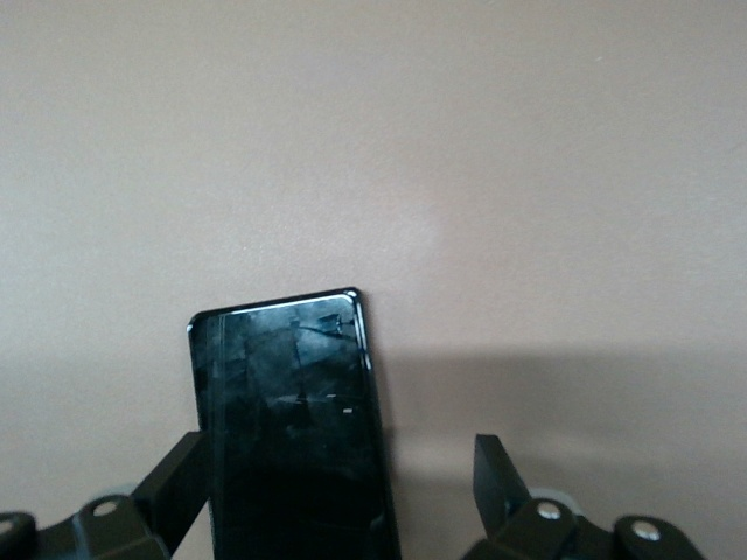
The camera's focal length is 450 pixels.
You're trying to reach the phone. Move left or right? Reply in plain English.
Should be left.

In the gripper's own frame, where vertically is the phone compared with the gripper's line of pointing in inches? Reply in plain English.
That's 0.6 in up, gripper frame.

Give the along-axis distance from the fingertip plane to the phone. I need it in inches. Reply in plain English.
Something like 0.6 in.

